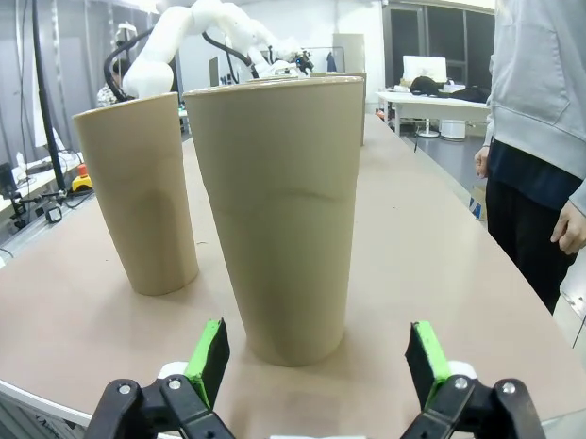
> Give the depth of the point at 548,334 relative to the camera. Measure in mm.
Approximately 192 millimeters.
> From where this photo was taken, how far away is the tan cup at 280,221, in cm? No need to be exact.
Close to 15 centimeters.
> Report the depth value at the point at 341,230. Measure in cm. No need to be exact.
About 17 centimeters.
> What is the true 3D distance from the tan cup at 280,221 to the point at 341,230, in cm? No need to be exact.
Approximately 4 centimeters.
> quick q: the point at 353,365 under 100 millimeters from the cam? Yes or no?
No.
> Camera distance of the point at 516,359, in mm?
180 millimeters from the camera.
